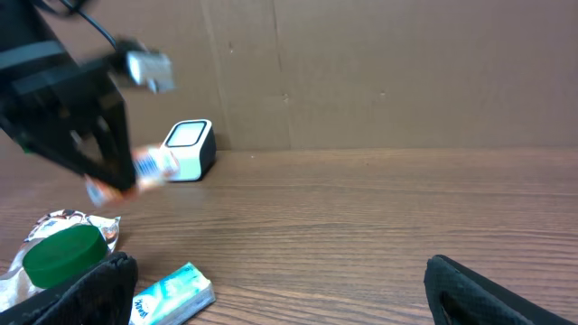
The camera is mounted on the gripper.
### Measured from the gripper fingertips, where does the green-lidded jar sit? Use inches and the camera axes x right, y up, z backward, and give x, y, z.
-8.2, -2.0, -7.4

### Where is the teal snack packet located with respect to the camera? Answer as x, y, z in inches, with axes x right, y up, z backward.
-4.3, -5.3, -11.3

